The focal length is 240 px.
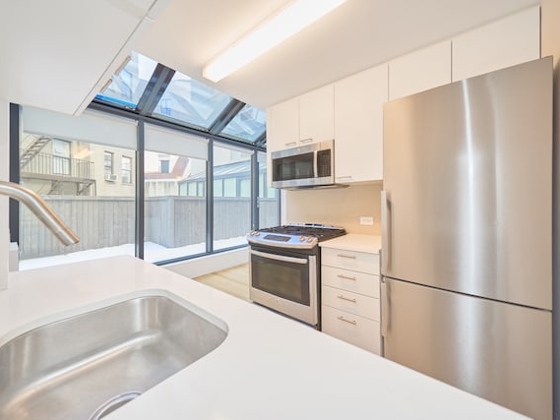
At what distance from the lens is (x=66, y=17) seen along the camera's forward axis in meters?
0.56

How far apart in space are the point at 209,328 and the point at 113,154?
9.28 ft

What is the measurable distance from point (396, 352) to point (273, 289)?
114 centimetres

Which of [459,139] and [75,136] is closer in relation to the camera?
[459,139]

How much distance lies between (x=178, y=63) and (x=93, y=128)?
1.34 meters

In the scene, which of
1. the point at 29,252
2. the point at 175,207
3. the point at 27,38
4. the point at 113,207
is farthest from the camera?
the point at 175,207

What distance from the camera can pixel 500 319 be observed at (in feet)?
3.85

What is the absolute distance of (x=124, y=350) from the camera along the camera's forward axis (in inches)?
34.7

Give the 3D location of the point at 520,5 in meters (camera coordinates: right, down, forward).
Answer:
(1.43, -1.22, 1.38)

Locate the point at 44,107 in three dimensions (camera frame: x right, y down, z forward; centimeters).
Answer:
(-103, -45, 107)

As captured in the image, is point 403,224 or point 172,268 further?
point 172,268

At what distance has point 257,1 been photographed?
1372 mm

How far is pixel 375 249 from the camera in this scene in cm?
172

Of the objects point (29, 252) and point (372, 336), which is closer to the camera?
point (372, 336)

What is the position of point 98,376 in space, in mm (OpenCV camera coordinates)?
(-591, 545, 790)

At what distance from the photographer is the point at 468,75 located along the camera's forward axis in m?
1.58

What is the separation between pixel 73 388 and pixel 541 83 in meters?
2.21

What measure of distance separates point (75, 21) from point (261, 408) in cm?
92

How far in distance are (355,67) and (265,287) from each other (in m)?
2.17

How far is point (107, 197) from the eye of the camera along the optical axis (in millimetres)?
2752

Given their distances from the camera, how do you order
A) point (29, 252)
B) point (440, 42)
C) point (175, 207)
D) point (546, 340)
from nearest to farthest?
point (546, 340) < point (440, 42) < point (29, 252) < point (175, 207)

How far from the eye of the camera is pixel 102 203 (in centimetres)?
271

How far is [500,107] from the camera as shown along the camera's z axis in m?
1.18
